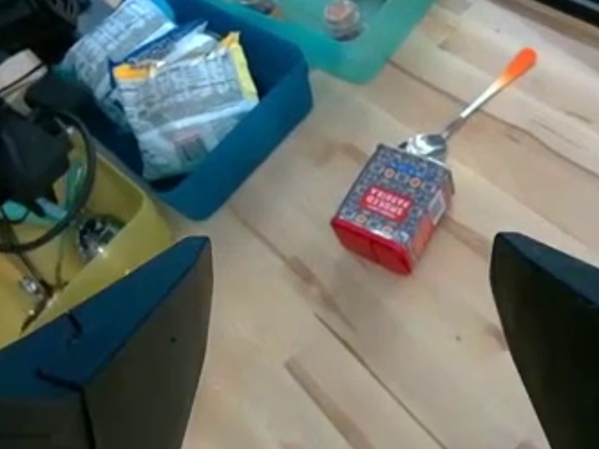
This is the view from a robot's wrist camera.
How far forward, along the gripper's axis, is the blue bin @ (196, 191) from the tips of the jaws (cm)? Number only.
37.4
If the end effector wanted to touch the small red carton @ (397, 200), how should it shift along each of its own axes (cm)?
right: 5.6, down: 12.6, forward: 31.4
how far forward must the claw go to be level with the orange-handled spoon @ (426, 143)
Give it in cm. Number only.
38.5
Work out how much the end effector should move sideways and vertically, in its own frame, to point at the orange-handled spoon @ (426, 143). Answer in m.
right: 0.090, down: 0.105
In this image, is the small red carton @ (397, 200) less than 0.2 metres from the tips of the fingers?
no
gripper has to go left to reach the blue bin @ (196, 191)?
yes
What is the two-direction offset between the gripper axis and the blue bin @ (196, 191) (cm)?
left: 10.8, down: 14.4
